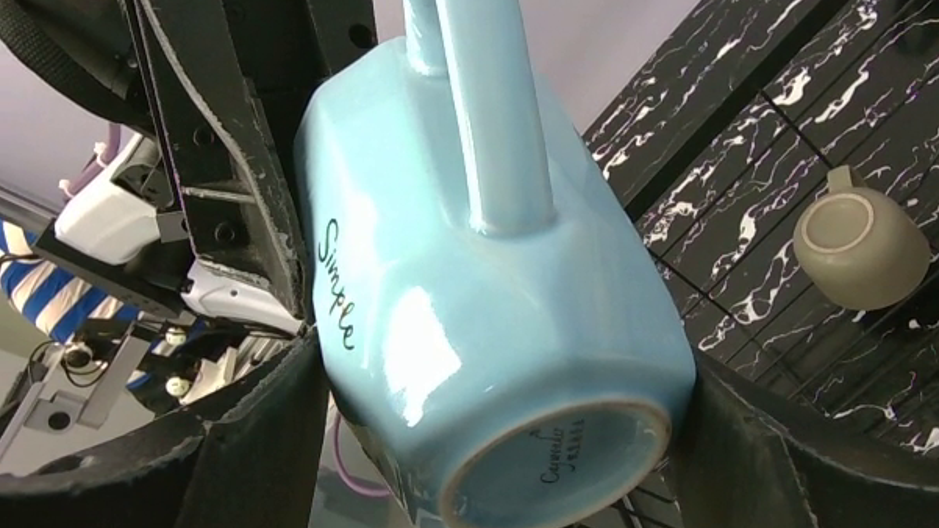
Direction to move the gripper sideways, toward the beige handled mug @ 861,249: right.
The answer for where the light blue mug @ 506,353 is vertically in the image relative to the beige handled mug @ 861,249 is down.
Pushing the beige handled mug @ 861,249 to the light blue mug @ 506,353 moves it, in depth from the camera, closer
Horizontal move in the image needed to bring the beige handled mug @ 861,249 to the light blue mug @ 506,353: left.
